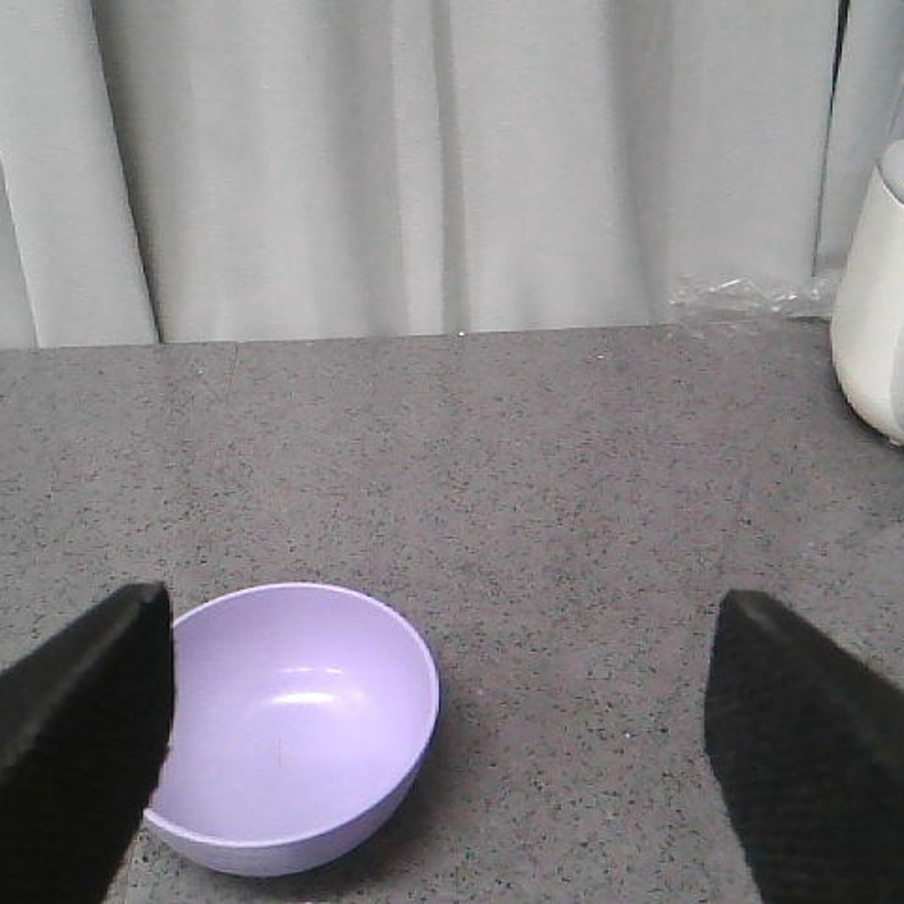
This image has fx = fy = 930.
(1) If the end effector should aim straight at the bowl at pixel (306, 710), what in-plane move is needed? Report lengths in mm.
Solution: The move is 65 millimetres to the left and 214 millimetres down.
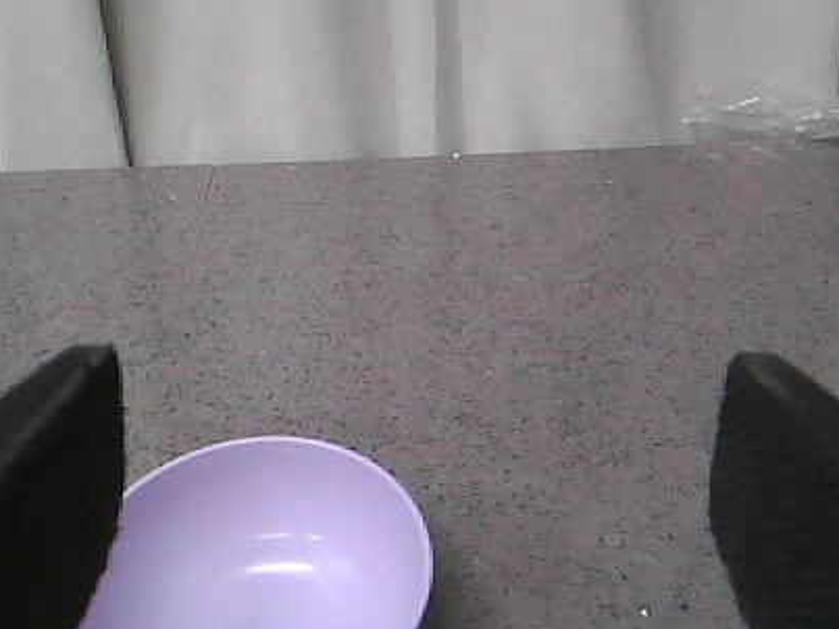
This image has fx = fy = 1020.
(2) If the end effector should aim straight at the bowl at pixel (269, 573), what in-plane move is needed? Report lengths in mm.
Solution: The move is 65 millimetres to the left and 248 millimetres down.
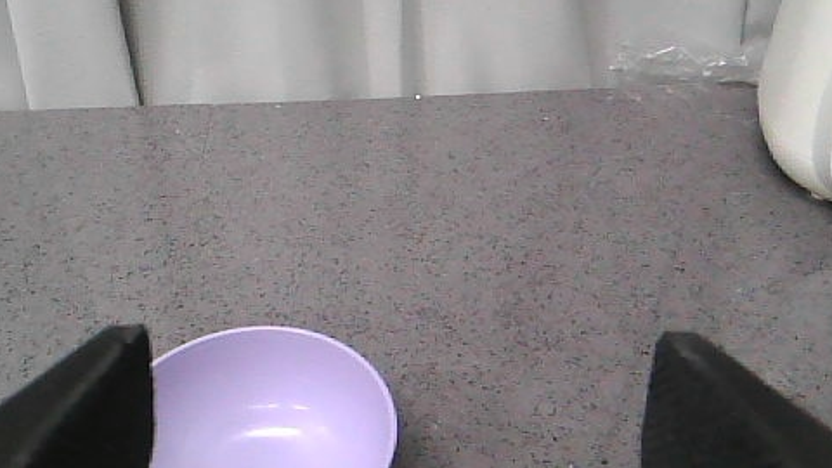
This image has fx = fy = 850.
(3) If the end effector should aim straight at the bowl at pixel (274, 446), what in-plane move is needed? Report lengths in mm.
Solution: The move is 65 millimetres to the left and 215 millimetres down.
